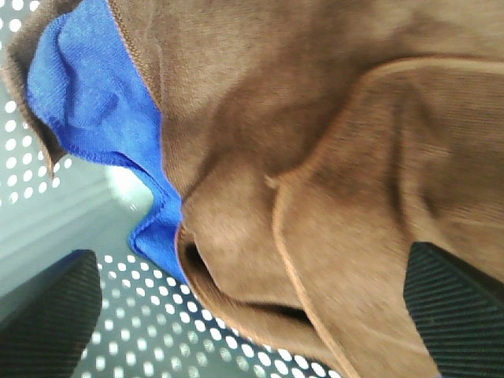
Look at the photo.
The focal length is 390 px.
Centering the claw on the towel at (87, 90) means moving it 87 mm to the left and 38 mm up.
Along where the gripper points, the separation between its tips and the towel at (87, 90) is 114 mm.
